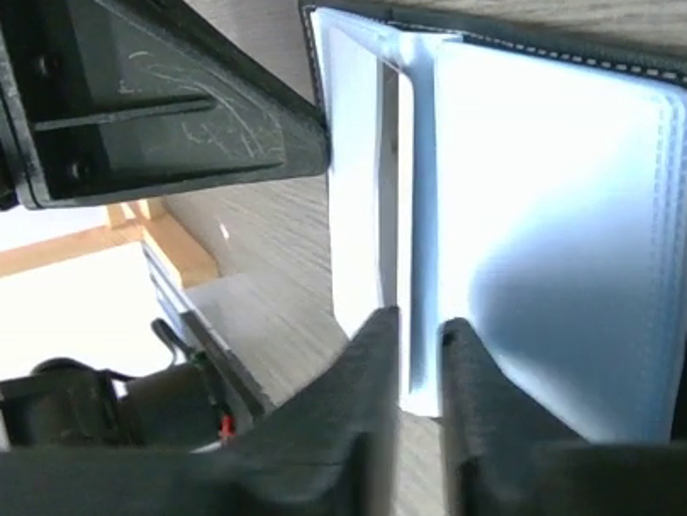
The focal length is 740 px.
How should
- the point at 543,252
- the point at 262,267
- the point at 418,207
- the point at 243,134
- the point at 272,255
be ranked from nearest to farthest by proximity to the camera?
the point at 543,252
the point at 418,207
the point at 243,134
the point at 272,255
the point at 262,267

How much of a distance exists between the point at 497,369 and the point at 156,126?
13.7 centimetres

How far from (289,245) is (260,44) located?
8.3 cm

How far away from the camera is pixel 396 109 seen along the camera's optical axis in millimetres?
158

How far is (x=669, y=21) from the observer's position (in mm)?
96

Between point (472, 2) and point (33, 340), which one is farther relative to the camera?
point (33, 340)

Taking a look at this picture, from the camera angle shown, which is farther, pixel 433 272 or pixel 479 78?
pixel 433 272

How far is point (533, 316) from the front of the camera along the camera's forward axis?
13.3cm

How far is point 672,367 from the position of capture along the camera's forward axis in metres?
0.104

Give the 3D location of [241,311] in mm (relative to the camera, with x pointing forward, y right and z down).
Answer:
(441, -58, 31)

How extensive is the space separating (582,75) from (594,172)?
0.049 ft

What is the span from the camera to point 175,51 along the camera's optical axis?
20.1 centimetres

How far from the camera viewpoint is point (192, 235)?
1.705 feet

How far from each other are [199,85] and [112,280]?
0.646m

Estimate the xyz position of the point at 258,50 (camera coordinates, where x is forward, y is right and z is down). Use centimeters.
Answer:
(26.9, -3.0, -7.5)

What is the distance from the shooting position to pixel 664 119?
9.5 cm

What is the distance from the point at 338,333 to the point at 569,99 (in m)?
0.181

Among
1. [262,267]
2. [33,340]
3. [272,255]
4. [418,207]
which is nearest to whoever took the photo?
[418,207]

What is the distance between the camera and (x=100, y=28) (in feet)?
0.664

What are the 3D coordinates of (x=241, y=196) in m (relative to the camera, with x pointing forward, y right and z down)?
(0.357, -0.047, -0.030)

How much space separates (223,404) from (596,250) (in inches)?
17.21

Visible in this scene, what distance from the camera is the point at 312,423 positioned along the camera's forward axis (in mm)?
89

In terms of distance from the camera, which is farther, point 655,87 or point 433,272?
point 433,272
